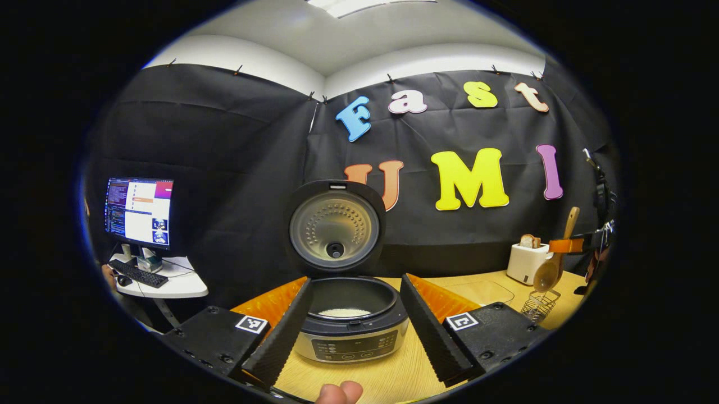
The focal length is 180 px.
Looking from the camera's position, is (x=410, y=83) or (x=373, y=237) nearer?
(x=373, y=237)

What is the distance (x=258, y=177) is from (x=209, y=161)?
0.298 m

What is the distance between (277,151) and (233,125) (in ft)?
1.048

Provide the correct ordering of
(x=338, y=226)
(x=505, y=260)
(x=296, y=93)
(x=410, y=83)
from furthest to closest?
1. (x=296, y=93)
2. (x=410, y=83)
3. (x=505, y=260)
4. (x=338, y=226)

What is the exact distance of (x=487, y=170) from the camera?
591 mm

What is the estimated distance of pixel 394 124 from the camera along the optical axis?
0.850 metres

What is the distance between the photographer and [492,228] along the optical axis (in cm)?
57.1

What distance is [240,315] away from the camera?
62 millimetres

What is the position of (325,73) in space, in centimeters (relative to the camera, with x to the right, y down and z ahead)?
(-39.0, -179.1, 160.1)

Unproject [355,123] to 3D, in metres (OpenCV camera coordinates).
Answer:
(-0.011, -0.539, 0.957)

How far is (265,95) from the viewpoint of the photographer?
0.795m

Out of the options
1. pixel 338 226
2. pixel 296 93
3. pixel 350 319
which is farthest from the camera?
pixel 296 93

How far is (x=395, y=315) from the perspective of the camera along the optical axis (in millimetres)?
209

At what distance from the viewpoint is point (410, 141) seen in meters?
0.798

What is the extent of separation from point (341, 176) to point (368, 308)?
0.769 meters

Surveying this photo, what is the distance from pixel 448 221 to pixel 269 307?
73.2cm

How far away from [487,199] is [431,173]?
11.02 inches

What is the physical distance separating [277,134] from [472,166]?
103.7 cm

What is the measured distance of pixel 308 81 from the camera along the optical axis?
1.435 m

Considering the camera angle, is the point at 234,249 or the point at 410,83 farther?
the point at 410,83

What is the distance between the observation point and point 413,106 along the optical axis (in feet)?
2.589

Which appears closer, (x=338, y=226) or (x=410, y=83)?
(x=338, y=226)

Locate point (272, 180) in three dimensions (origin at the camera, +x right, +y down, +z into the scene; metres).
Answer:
(-0.468, -0.141, 0.894)
